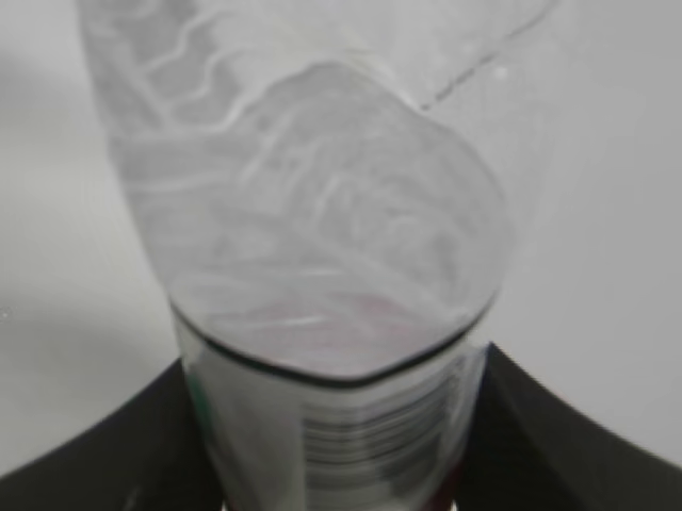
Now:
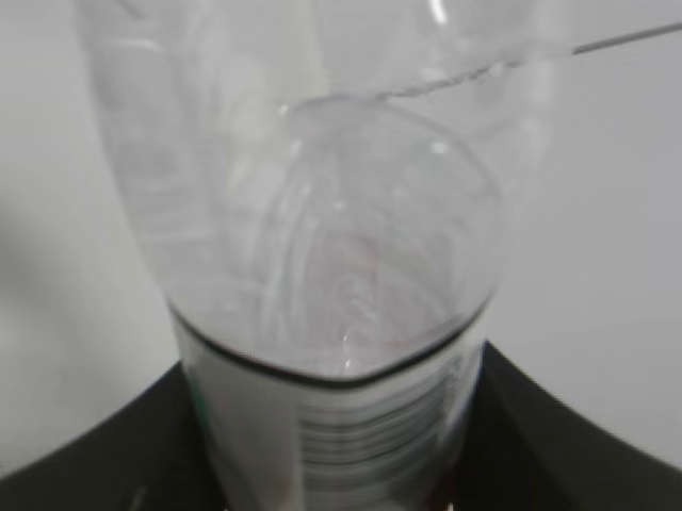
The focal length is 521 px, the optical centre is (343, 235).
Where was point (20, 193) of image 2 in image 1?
[157, 293]
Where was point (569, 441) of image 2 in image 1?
on the gripper
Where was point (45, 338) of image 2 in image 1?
hidden
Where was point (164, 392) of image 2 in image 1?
on the gripper
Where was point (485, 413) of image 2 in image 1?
on the gripper
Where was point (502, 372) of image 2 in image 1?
on the gripper
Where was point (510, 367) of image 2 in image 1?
on the gripper
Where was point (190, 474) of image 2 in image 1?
on the gripper
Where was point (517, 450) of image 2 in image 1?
on the gripper
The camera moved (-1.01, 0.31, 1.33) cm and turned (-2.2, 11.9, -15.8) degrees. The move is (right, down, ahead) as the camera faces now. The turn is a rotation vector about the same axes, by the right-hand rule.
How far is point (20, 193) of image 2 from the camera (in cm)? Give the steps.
Same point in image 1: (157, 293)
Lens distortion: small
With the camera's turn undone = (157, 293) rotated by (2.2, -11.9, 15.8) degrees = (18, 204)
Parallax in y = 204 − 193 = 11 px
Pixels from centre = 204 − 235 = -31 px
Depth = (focal length × move down − pixels from centre × move ahead) / parallax = (521 × 0.31 − (-31) × 1.33) / 11 = (161.51 − (-41.23)) / 11 = 202.74 / 11 = 18.4 cm
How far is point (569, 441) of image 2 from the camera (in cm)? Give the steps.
Same point in image 1: it moves with the camera, so can't triangulate
Estimated depth ≈ 7.0 cm
